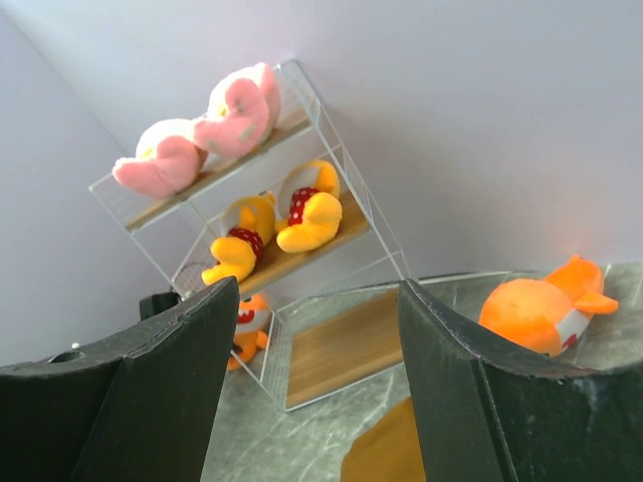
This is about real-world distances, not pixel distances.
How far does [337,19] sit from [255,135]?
23.3 centimetres

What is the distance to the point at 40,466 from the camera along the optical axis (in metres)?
0.06

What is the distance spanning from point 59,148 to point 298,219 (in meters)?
0.58

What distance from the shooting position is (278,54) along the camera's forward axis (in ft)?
2.05

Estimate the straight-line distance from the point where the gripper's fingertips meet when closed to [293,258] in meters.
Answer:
0.43

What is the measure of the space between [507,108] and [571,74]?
0.08 meters

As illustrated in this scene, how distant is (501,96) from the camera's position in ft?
1.73

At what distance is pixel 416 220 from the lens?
0.73 metres

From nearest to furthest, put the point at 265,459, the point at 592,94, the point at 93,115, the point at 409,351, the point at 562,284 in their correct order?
the point at 409,351
the point at 592,94
the point at 562,284
the point at 265,459
the point at 93,115

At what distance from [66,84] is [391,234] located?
74.4 centimetres

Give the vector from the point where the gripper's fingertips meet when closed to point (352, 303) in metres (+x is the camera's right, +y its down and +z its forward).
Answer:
(0.056, 0.124, 0.713)

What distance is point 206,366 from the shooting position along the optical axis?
11.4 centimetres

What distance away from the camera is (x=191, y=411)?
0.336 feet

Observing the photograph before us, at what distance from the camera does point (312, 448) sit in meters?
0.61

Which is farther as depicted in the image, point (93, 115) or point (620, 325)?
point (93, 115)

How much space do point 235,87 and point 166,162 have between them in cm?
13.4

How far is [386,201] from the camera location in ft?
2.39

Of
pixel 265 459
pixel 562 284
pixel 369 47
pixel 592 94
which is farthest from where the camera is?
pixel 265 459

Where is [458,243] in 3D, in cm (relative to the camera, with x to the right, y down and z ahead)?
(23.6, 0.9, 71.5)

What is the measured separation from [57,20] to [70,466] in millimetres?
941

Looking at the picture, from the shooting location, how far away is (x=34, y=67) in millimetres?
778

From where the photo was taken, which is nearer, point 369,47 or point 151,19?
point 369,47

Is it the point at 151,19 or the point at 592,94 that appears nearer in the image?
the point at 592,94

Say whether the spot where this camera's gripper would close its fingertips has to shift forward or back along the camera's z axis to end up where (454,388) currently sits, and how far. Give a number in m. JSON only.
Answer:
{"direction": "back", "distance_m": 0.069}

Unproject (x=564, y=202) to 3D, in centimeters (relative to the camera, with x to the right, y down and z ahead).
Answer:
(34.9, -5.4, 57.9)

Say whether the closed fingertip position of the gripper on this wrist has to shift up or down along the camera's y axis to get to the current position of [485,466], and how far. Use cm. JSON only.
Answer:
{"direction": "down", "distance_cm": 2.2}

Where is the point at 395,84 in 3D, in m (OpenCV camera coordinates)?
(0.099, -0.228, 0.583)
